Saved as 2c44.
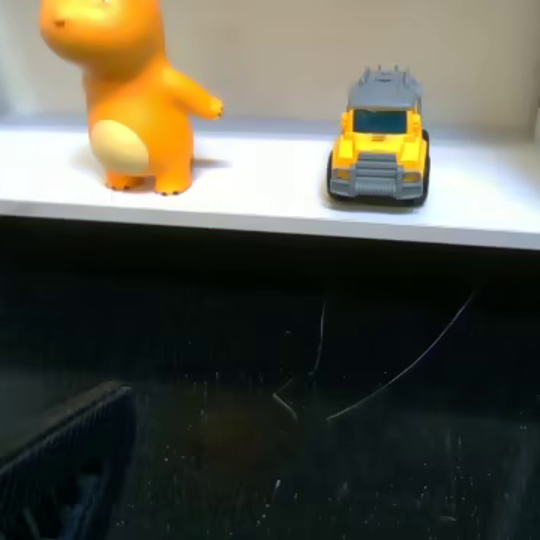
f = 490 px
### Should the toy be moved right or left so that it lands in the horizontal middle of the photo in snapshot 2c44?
left

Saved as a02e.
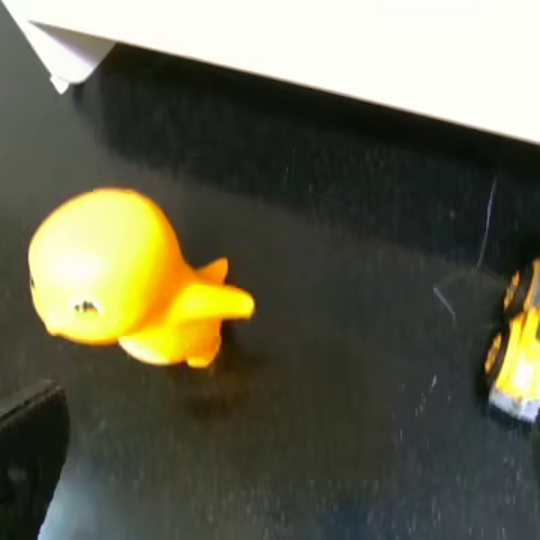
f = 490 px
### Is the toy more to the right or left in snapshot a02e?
left

